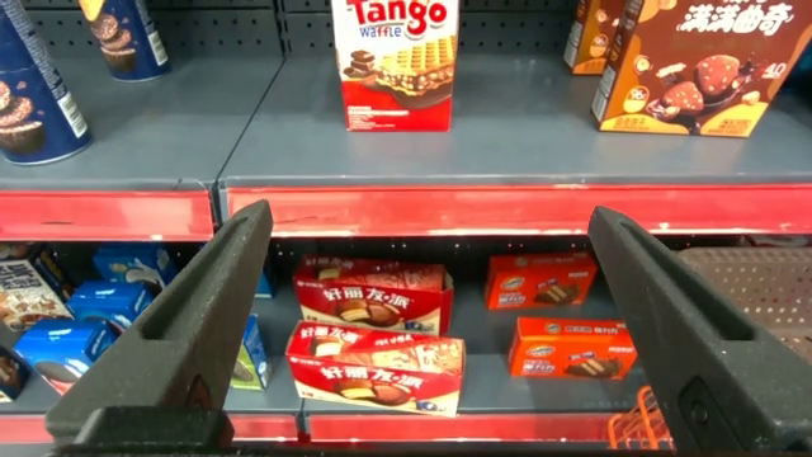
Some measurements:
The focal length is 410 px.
Quick question, how long is the waffle box seen at [364, 367]? Answer in cm. No need to be exact. Answer in JSON. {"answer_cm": 24}
